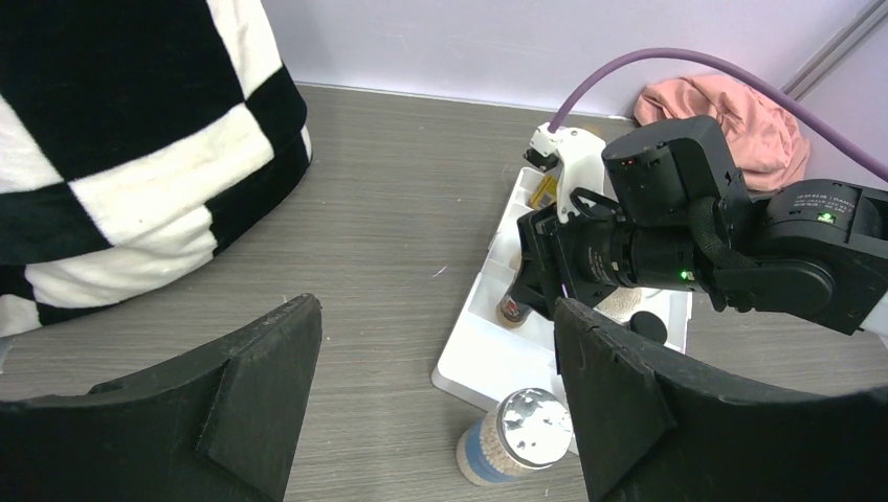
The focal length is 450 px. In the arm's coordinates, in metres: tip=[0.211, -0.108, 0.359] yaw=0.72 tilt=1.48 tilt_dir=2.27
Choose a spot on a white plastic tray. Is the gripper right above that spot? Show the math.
White plastic tray: pixel (497, 360)
Spot straight below the gripper: (355, 476)
Offset right in the image ≈ 0.148 m
Offset up in the image ≈ 0.124 m
Image right, in the arm's axes = (cos(yaw), sin(yaw)) = (cos(0.72), sin(0.72)) = (0.752, 0.659)
Image up, in the arm's axes = (-sin(yaw), cos(yaw)) = (-0.659, 0.752)
Move = offset right × image right + offset up × image up = 0.148 × (0.752, 0.659) + 0.124 × (-0.659, 0.752) = (0.030, 0.191) m
Goal = tip + move = (0.211, -0.108) + (0.030, 0.191) = (0.241, 0.083) m
Length of the move = √(0.030² + 0.191²) = 0.193 m
Lined up (within 0.02 m)? 0.193 ≥ 0.02, so no
